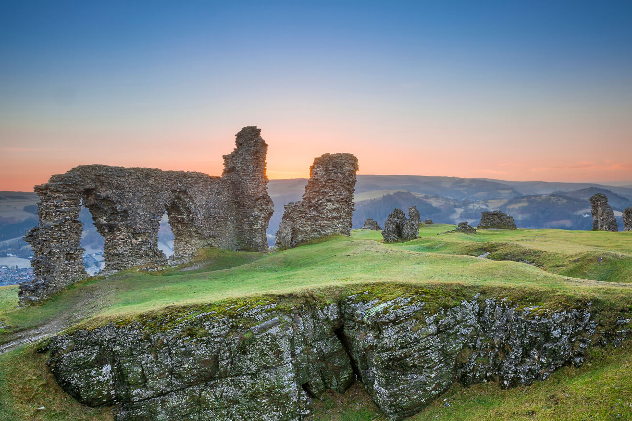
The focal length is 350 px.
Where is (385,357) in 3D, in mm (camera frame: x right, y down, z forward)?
(2167, 4608, 10747)

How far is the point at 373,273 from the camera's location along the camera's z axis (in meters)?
15.5

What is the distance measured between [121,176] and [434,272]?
849 inches

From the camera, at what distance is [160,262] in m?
26.9

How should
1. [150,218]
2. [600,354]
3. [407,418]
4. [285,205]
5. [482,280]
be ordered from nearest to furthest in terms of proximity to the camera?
[600,354] → [407,418] → [482,280] → [150,218] → [285,205]

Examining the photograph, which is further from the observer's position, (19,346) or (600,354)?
(19,346)

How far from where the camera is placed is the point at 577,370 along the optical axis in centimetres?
897

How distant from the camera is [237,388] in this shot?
11425 mm

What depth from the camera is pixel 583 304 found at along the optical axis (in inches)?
385

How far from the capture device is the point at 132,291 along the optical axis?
18.9 metres

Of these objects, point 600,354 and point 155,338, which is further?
point 155,338

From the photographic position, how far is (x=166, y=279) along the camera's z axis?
22.2 m

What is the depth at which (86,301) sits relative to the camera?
1889cm

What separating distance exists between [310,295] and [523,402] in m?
7.03

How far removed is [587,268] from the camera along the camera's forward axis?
16435 millimetres

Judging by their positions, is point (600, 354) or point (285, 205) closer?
point (600, 354)

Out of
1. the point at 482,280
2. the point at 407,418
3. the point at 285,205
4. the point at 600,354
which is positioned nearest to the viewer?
the point at 600,354

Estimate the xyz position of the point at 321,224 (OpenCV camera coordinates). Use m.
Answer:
(0.51, 1.33, 31.62)

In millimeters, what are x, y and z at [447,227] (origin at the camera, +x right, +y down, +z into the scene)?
(20666, 2754, 54026)

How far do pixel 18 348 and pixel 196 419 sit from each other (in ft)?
23.4

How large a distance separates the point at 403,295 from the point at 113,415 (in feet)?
33.8

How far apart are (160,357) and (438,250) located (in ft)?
61.8

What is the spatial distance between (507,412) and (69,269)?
23.8m
